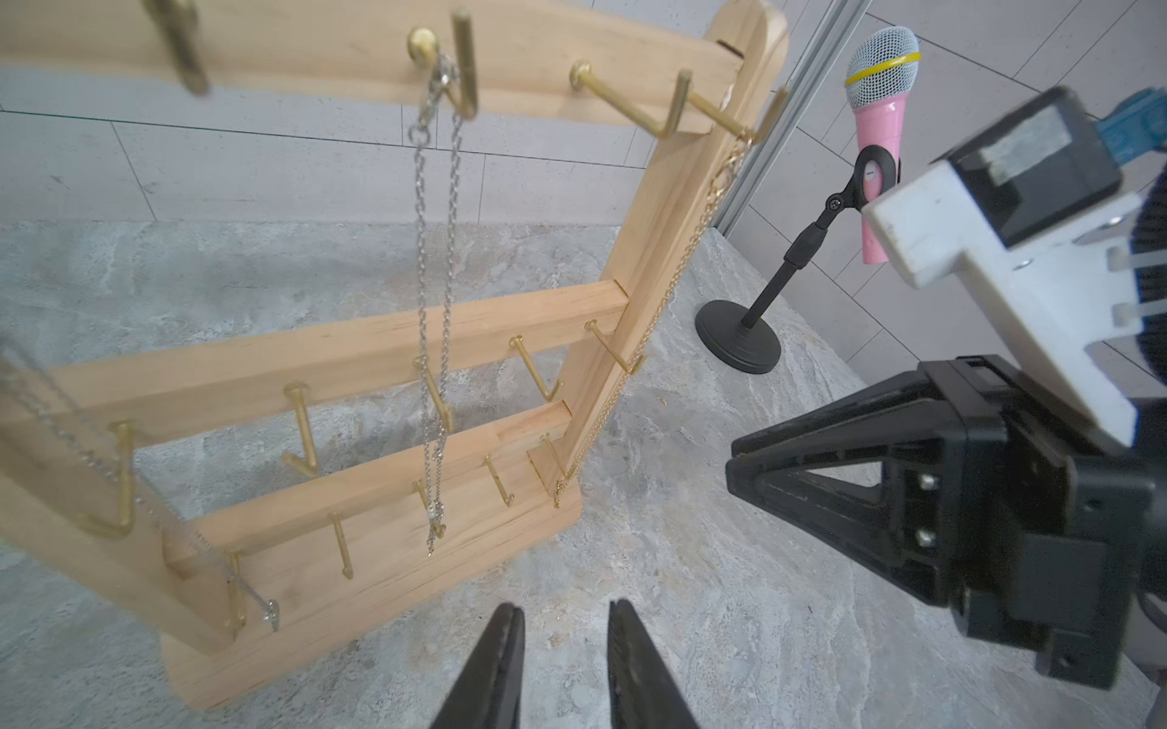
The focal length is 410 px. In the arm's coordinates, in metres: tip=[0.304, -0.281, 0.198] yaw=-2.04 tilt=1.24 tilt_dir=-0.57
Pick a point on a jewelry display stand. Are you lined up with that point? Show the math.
Jewelry display stand: at (318, 555)
Where the gripper would land if it went straight down: (473, 716)
Error right in the picture ≈ -0.103 m
Error up in the picture ≈ 0.066 m
Picture right, in the arm's axes = (cos(yaw), sin(yaw)) = (cos(-2.04), sin(-2.04)) = (-0.452, -0.892)
Picture up, in the arm's axes = (-sin(yaw), cos(yaw)) = (0.892, -0.452)
Move = error right × picture right + error up × picture up = -0.103 × (-0.452, -0.892) + 0.066 × (0.892, -0.452) = (0.105, 0.062) m
Goal = tip + move = (0.304, -0.281) + (0.105, 0.062) = (0.409, -0.219) m
Distance to move = √(0.105² + 0.062²) = 0.122 m
Lined up (within 0.02 m)? 0.122 ≥ 0.02, so no
